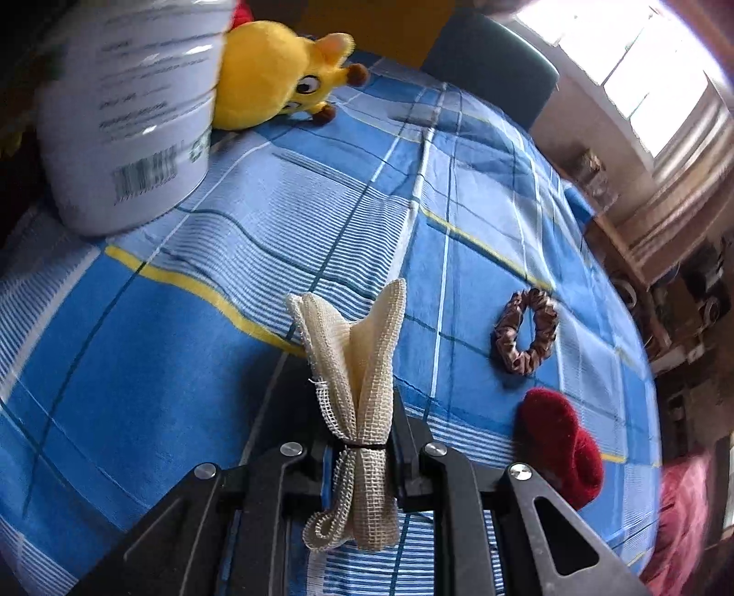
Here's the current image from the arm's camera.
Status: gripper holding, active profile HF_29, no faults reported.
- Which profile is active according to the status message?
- The active profile is HF_29.
- Say whether point (549,465) is located less than 0.054 meters from the camera that shot this. Write 1 for yes and 0 for no.
- 0
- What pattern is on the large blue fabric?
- Plaid with stripes
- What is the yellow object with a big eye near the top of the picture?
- It is a plush toy animal.
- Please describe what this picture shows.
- A black gripper holds a folded cream cloth over a blue checked fabric surface, with a scrunchie, a red fuzzy item, a white container and a yellow plush toy around it.
- Could you tell me how far apart the brown scrunchie near (525,337) and point (405,447) really are?
- 0.172 meters
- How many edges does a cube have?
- Twelve edges
- Please identify which of the brown scrunchie near (525,337) and the bed near (192,348) is nearest the camera.
- the bed
